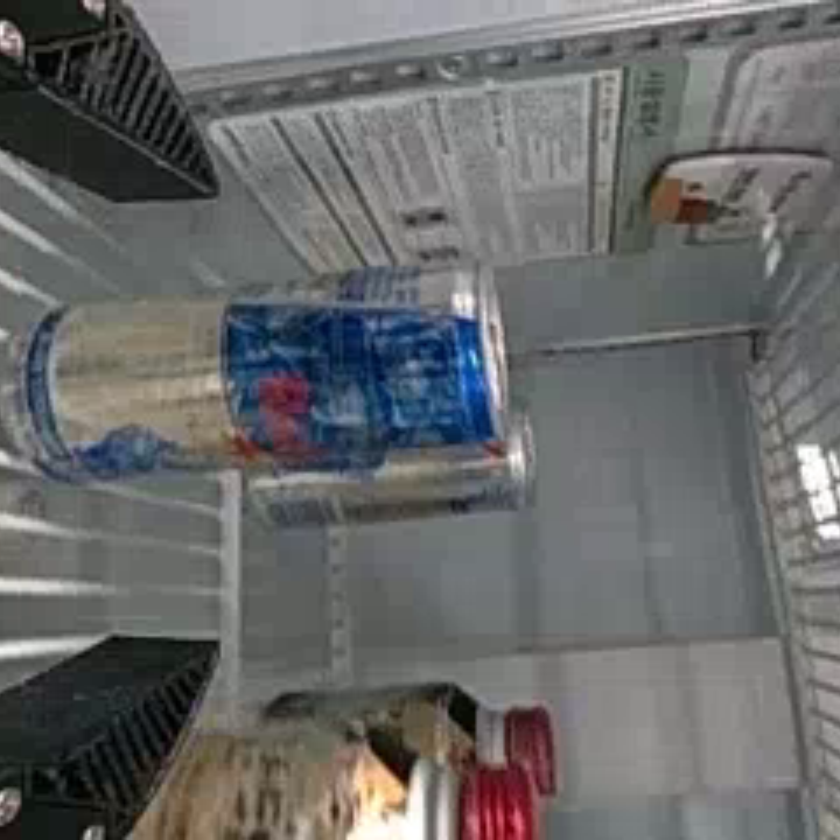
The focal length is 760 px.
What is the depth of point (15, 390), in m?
0.200
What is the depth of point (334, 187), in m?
0.292
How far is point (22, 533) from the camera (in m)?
0.214
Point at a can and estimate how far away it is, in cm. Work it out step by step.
Position in the image: (428, 481)
Edge pixels: (263, 522), (532, 458)
Size in pixels = √((532 − 263)² + (522 − 458)²) = 277 px
Real size ≈ 12.8 cm
Depth = focal length × real size / size in pixels = 760 × 12.8 / 277 = 35.1 cm
